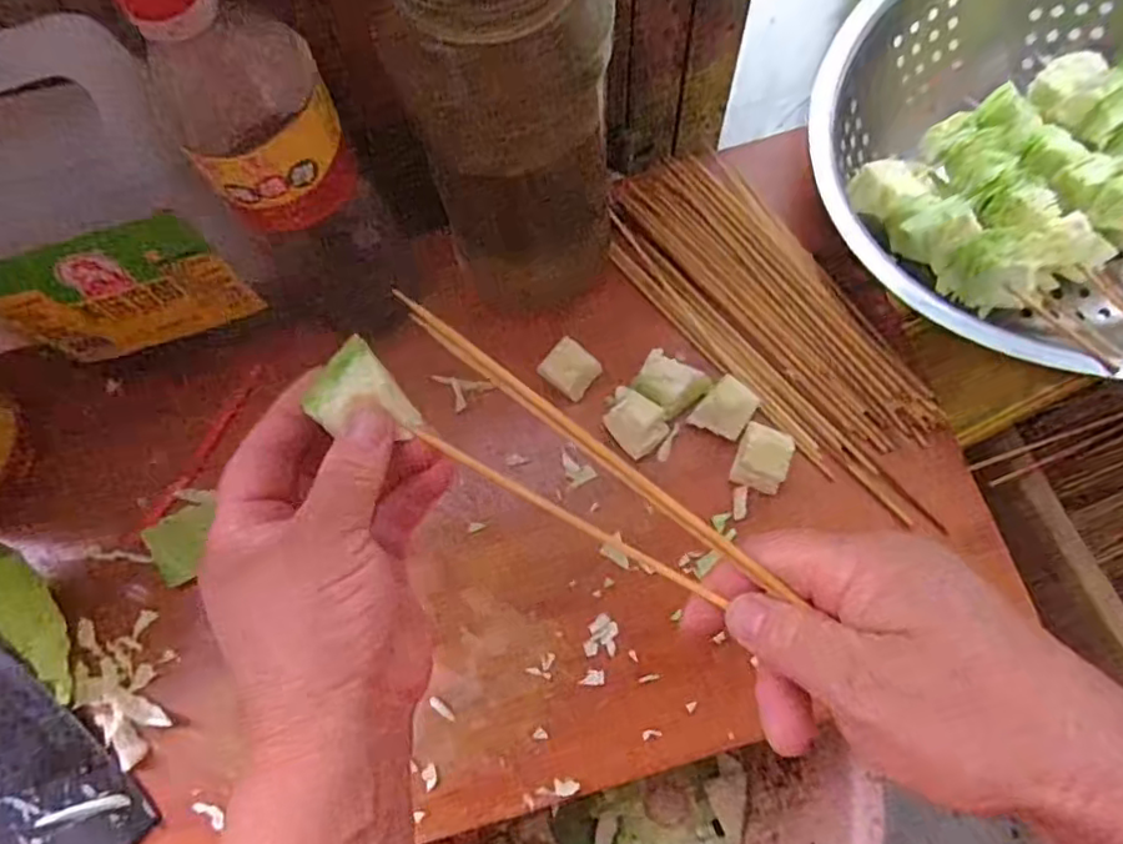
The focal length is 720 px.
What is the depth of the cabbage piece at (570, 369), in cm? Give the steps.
Endpoints: (549, 351), (591, 385)
True span ≈ 3.6 cm
Span in the image = √((591 − 549)² + (385 − 351)²) = 54 px
Distance = focal length × true span / span in the image = 720 × 3.6 / 54 = 48.0 cm
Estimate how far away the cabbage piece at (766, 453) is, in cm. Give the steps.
Endpoints: (774, 428), (752, 489)
True span ≈ 4.0 cm
Span in the image = √((774 − 752)² + (489 − 428)²) = 65 px
Distance = focal length × true span / span in the image = 720 × 4.0 / 65 = 44.3 cm
